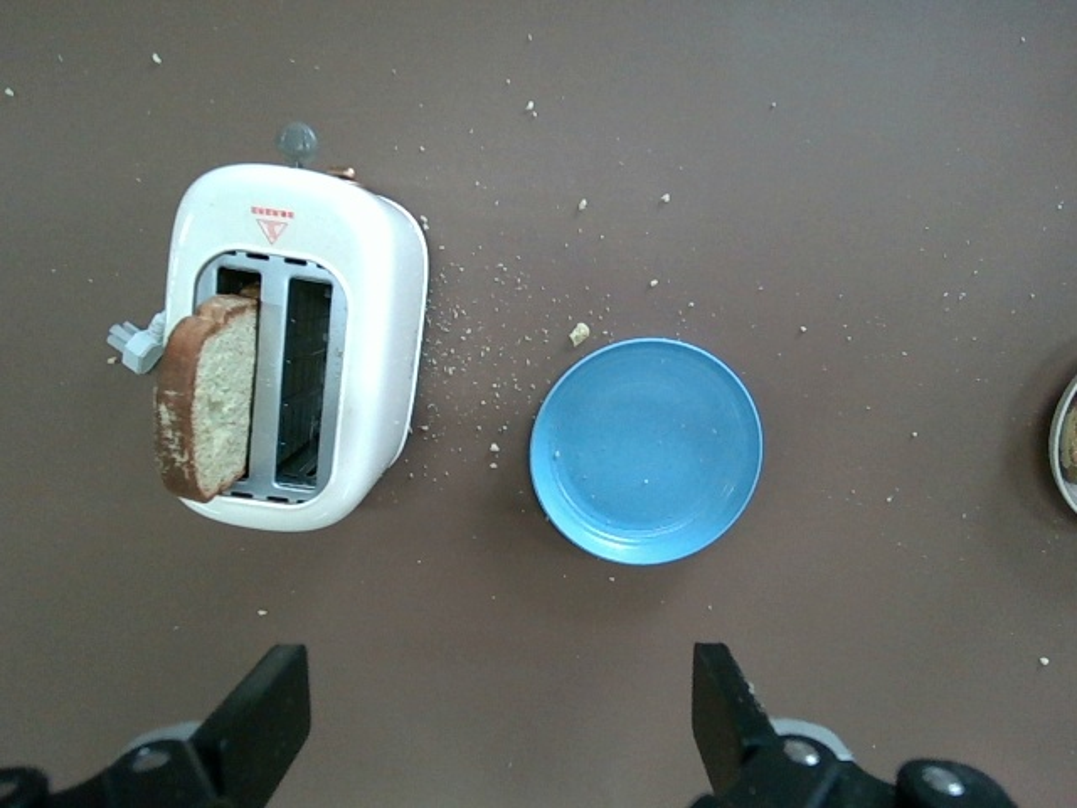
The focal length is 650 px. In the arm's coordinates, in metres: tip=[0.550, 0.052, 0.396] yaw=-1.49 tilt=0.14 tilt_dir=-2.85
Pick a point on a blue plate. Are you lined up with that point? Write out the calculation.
Blue plate: at (648, 433)
Going straight down, the gripper lands at: (517, 379)
Gap right in the image ≈ 0.111 m
Gap up in the image ≈ -0.049 m
Image right, in the arm's axes = (cos(yaw), sin(yaw)) = (cos(-1.49), sin(-1.49)) = (0.081, -0.997)
Image up, in the arm's axes = (-sin(yaw), cos(yaw)) = (0.997, 0.081)
Move = gap right × image right + gap up × image up = 0.111 × (0.081, -0.997) + (-0.049) × (0.997, 0.081) = (-0.040, -0.115) m
New position = tip + move = (0.550, 0.052) + (-0.040, -0.115) = (0.510, -0.063) m
Distance to move = √((-0.040)² + (-0.115)²) = 0.122 m
Lined up (within 0.02 m)? 0.122 ≥ 0.02, so no
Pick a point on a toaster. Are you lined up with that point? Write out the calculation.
Toaster: at (334, 256)
Going straight down, the gripper lands at: (517, 379)
Gap right in the image ≈ -0.101 m
Gap up in the image ≈ 0.102 m
Image right, in the arm's axes = (cos(yaw), sin(yaw)) = (cos(-1.49), sin(-1.49)) = (0.081, -0.997)
Image up, in the arm's axes = (-sin(yaw), cos(yaw)) = (0.997, 0.081)
Move = gap right × image right + gap up × image up = -0.101 × (0.081, -0.997) + 0.102 × (0.997, 0.081) = (0.094, 0.109) m
New position = tip + move = (0.550, 0.052) + (0.094, 0.109) = (0.644, 0.161) m
Distance to move = √(0.094² + 0.109²) = 0.144 m
Lined up (within 0.02 m)? 0.144 ≥ 0.02, so no
